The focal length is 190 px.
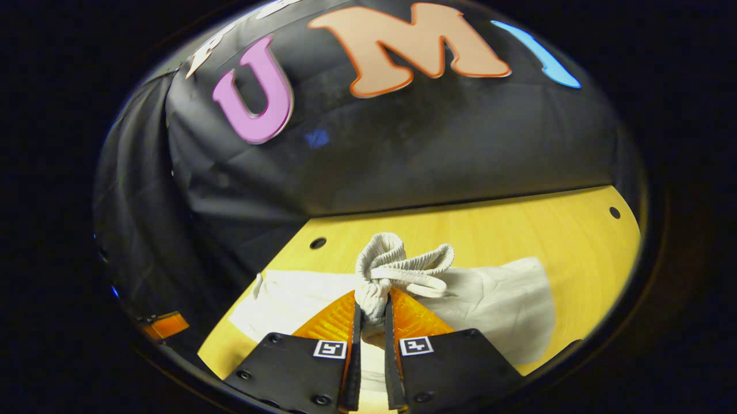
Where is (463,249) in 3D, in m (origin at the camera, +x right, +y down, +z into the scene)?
(0.194, 0.089, 0.336)

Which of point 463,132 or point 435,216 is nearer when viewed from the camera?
point 463,132

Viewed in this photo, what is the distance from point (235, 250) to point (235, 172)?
803 mm

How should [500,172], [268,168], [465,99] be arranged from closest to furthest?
1. [465,99]
2. [500,172]
3. [268,168]

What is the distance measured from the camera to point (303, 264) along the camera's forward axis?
472mm

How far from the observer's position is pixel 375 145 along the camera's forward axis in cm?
40.5

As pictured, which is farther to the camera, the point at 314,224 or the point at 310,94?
the point at 314,224

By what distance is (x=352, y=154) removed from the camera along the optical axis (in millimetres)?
435

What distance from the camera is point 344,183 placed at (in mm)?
505

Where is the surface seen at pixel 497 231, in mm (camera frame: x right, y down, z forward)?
(282, 50, 334)

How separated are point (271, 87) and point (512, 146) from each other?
63.5cm

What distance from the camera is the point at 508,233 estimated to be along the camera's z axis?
315 millimetres

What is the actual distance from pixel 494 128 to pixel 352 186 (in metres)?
0.408

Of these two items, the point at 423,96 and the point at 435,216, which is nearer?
the point at 423,96

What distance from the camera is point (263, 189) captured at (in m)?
0.604

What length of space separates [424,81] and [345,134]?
230mm

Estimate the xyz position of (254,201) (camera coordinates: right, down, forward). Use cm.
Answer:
(-48.3, -4.8, 66.1)

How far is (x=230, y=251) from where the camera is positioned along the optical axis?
3.454 ft

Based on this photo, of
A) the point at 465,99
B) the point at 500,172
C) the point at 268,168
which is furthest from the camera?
the point at 268,168

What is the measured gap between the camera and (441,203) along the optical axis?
1.595 ft

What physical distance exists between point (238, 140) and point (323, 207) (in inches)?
16.47

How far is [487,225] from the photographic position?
36.1cm

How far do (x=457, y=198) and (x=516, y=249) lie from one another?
9.02 inches
